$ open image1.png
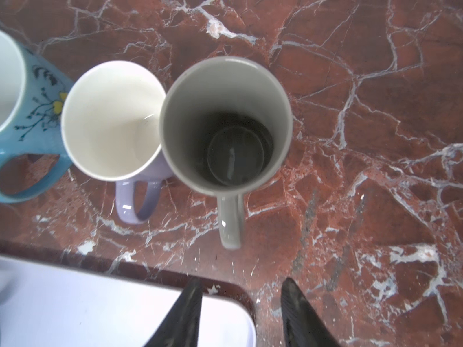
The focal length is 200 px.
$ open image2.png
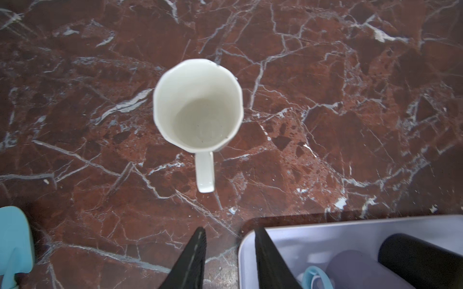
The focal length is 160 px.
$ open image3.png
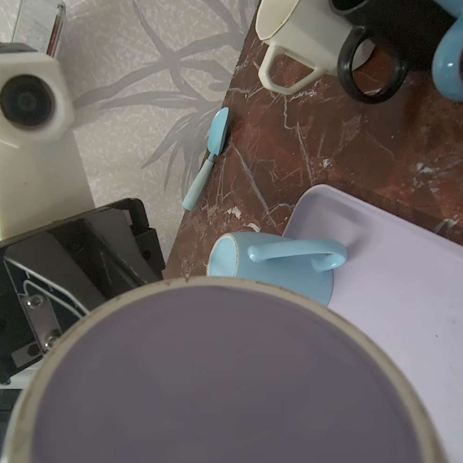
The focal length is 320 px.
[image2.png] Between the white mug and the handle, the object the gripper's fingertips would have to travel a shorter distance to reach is the handle.
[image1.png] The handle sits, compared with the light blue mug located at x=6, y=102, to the right in the photo.
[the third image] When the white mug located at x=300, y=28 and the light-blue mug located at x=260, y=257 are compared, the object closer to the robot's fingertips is the light-blue mug.
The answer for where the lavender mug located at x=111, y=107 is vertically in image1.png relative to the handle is up.
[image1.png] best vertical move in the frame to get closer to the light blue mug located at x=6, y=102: up
